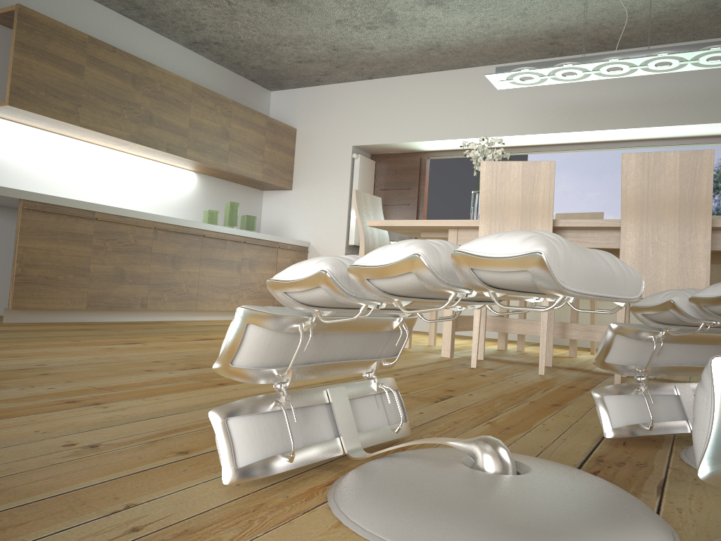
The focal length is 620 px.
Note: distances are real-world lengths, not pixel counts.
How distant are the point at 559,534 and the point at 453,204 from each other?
546cm

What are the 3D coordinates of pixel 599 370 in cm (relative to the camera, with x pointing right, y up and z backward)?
(126, -63, -330)

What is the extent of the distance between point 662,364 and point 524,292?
3.04ft

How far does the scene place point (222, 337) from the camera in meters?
3.75

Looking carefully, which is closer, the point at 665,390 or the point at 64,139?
the point at 665,390

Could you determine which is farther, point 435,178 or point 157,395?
point 435,178

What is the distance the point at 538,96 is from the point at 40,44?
3.88m

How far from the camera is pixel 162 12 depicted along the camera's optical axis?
500cm

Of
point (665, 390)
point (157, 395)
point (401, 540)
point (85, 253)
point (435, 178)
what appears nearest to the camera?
point (401, 540)

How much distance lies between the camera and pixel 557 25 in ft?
15.6

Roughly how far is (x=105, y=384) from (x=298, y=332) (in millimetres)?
1100

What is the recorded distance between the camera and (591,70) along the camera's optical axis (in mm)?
3701

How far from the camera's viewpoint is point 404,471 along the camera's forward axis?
1002mm

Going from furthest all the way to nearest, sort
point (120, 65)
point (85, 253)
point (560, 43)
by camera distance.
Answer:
point (560, 43) > point (120, 65) > point (85, 253)

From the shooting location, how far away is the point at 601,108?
5155 millimetres

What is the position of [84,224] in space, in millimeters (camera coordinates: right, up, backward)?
(-1823, 181, -4128)

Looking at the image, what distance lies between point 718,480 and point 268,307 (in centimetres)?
70

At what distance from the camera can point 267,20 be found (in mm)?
5010

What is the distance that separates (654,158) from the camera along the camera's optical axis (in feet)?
8.78

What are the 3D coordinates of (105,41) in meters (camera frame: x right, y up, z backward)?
(-2.03, 1.68, -4.98)

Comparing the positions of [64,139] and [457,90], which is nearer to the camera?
[64,139]

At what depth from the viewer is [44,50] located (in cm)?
411

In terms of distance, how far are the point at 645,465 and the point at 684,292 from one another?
1.34 ft
